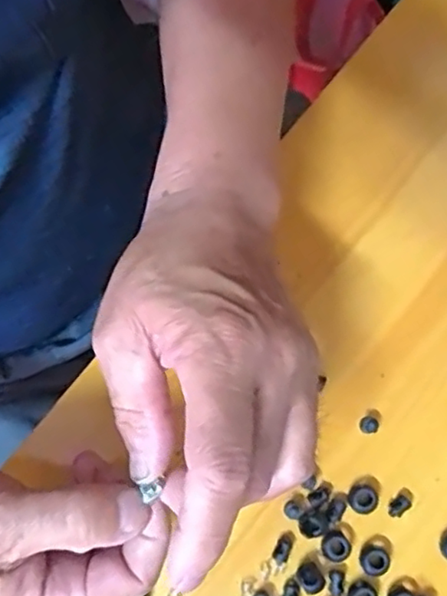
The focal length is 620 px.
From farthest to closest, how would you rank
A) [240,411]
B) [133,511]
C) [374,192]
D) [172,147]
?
[374,192]
[172,147]
[133,511]
[240,411]

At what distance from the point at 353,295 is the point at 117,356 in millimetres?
168

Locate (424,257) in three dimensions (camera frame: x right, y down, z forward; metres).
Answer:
(0.116, -0.023, 0.356)

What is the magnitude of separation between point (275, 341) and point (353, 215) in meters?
0.171

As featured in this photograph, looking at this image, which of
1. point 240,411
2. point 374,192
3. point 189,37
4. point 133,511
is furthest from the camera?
point 374,192

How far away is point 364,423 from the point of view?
33.0 centimetres

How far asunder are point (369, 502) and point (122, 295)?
0.177m

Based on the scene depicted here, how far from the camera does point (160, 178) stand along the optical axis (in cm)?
26.7

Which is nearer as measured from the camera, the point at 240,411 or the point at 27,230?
the point at 240,411

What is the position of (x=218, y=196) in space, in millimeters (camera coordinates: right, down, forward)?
(-2, -41, 260)

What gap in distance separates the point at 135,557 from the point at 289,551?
0.100 metres

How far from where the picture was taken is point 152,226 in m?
0.251

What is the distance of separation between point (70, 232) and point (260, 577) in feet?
0.692

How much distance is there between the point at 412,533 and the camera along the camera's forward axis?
31.9 centimetres

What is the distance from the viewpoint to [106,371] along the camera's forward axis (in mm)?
239

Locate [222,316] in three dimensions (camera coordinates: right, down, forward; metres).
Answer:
(0.000, 0.007, 0.215)

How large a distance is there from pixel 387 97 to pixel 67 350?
0.861 ft

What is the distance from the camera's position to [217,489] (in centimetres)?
19.2

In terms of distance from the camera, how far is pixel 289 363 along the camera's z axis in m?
0.222

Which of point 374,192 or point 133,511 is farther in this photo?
point 374,192

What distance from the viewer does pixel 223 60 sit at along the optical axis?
0.288 meters

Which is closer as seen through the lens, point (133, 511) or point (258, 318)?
point (258, 318)

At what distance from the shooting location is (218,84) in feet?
0.925
